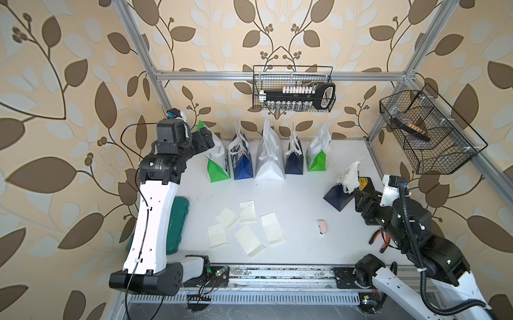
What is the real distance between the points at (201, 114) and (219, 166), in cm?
37.2
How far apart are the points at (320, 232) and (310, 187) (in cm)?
22.1
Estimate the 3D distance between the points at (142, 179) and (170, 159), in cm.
6.8
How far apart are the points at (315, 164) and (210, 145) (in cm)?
62.2
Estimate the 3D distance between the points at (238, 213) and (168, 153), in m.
0.53
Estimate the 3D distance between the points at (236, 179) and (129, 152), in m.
0.58
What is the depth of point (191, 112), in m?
1.12
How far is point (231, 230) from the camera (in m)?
0.88
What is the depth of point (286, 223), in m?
0.89
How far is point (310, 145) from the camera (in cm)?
103.1
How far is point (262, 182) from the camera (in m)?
1.04
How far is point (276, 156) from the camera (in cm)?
95.2
